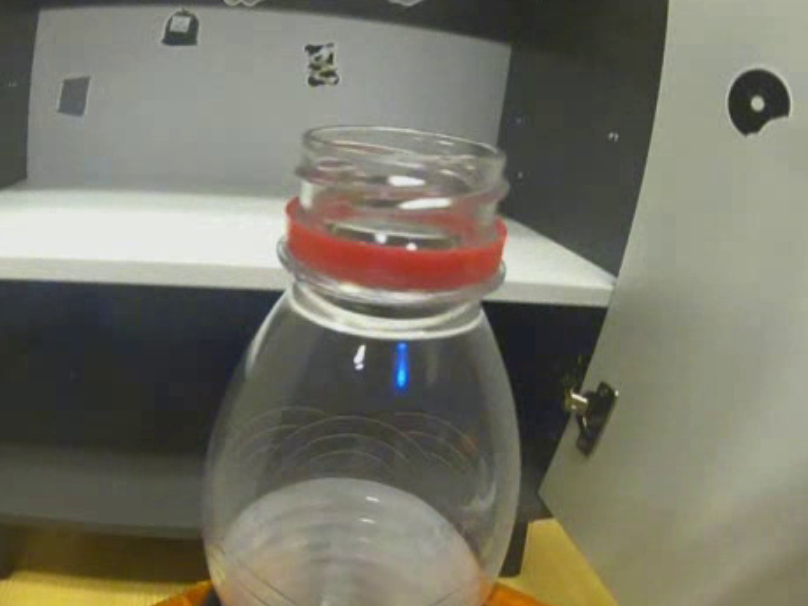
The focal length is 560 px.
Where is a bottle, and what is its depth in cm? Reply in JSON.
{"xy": [365, 432], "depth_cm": 8.2}
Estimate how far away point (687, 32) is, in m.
0.253
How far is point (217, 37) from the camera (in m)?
0.476
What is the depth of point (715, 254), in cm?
25.5
